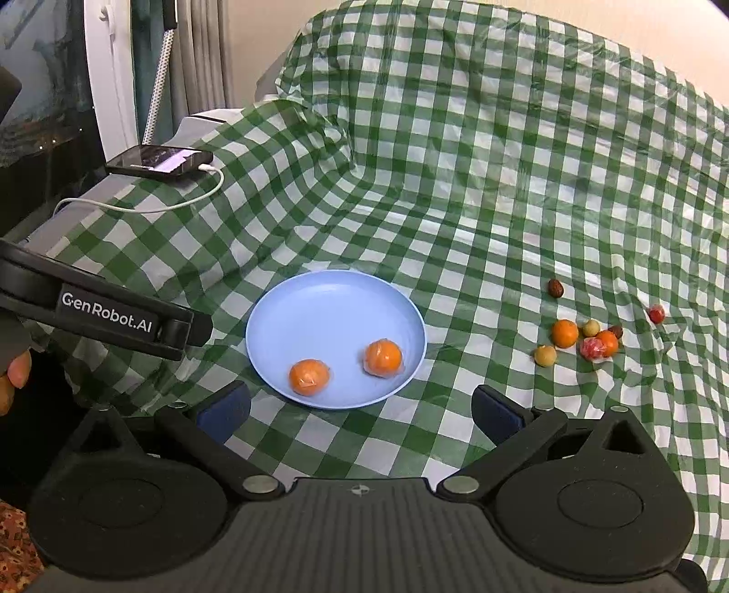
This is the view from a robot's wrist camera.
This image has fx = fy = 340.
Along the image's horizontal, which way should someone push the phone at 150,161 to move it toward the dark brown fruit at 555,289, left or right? right
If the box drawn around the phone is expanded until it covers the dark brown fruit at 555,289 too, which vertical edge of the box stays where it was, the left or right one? left
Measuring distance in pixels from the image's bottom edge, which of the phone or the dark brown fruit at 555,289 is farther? the phone
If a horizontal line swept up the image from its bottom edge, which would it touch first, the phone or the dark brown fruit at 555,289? the dark brown fruit
